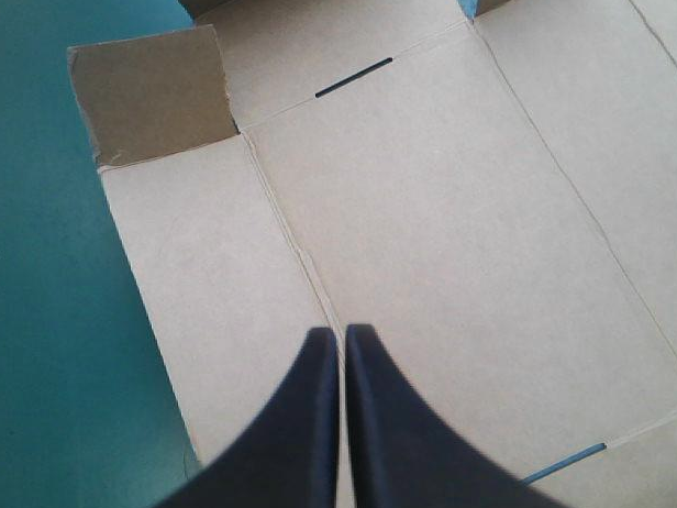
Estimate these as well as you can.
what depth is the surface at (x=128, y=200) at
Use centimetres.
Roughly 34.6 cm.
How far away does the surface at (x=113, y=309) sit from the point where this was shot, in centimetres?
37.1 cm from the camera.
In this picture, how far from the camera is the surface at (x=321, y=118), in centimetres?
The depth is 37.7 cm.
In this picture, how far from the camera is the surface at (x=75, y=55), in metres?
About 0.287 m.
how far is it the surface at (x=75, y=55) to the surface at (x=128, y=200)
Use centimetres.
Just about 9.3 cm.
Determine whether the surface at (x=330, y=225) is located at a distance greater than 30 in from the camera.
nope
